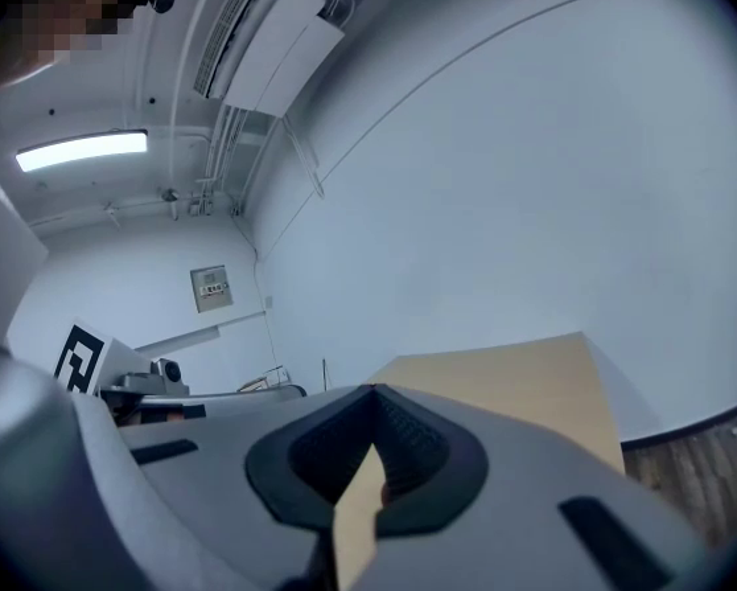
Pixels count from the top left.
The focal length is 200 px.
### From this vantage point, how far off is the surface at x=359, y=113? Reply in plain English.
Looking through the camera, the surface at x=359, y=113 is about 97.4 cm away.

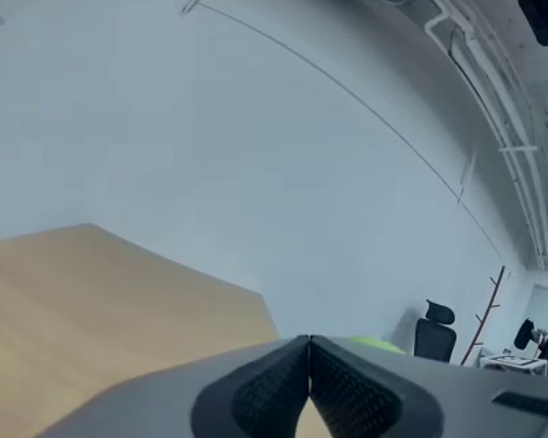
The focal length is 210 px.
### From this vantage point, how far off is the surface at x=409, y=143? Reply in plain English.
Looking through the camera, the surface at x=409, y=143 is about 128.0 cm away.

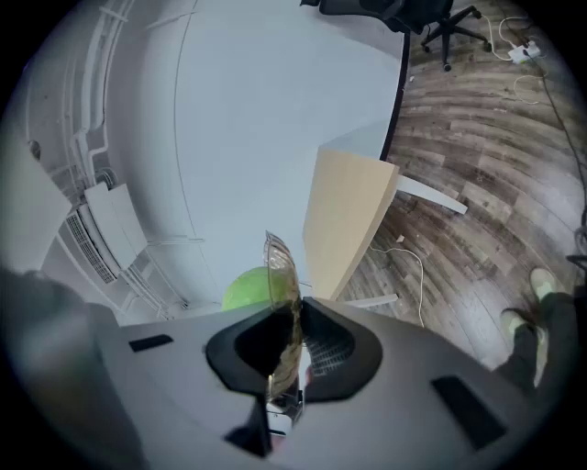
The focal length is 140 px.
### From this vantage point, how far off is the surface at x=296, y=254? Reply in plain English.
Looking through the camera, the surface at x=296, y=254 is about 192.2 cm away.

